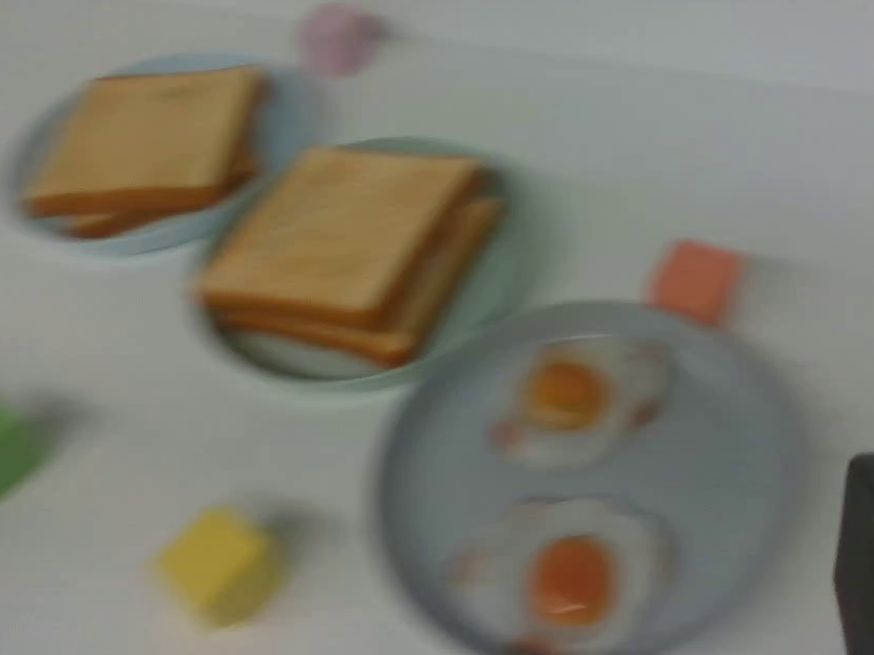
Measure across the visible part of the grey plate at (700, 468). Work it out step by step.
Real size ≈ 18.6 cm
Opposite edges: (377, 478), (794, 475)
Size in the image = √((794 - 377)² + (478 - 475)²) = 417 px
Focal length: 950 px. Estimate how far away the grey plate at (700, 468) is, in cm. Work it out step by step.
Distance = focal length × real size / size in the image = 950 × 18.6 / 417 = 42.4 cm
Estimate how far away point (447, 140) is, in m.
0.610
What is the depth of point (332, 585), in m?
0.414
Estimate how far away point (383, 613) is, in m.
0.403
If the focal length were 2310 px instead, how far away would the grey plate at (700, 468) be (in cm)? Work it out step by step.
Distance = focal length × real size / size in the image = 2310 × 18.6 / 417 = 103.0 cm
